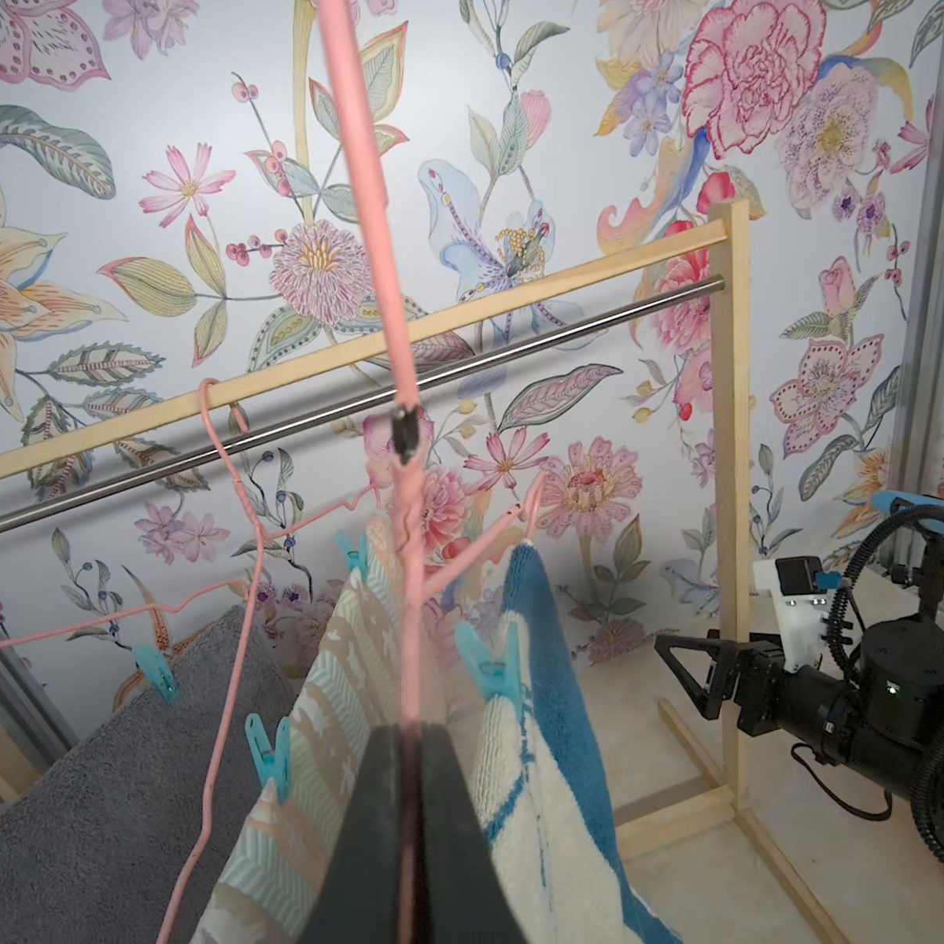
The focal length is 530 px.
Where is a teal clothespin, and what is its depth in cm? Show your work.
Position in the image: (149, 660)
Edges: (139, 644), (175, 699)
Span in the image = √((175 − 139)² + (699 − 644)²) = 66 px
Real span ≈ 5.5 cm
Distance = focal length × real span ÷ span in the image = 530 × 5.5 ÷ 66 = 44.2 cm
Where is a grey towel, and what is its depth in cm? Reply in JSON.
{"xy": [66, 873], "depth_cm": 40.3}
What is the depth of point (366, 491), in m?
0.628
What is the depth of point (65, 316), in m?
0.502
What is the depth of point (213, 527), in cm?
60.5
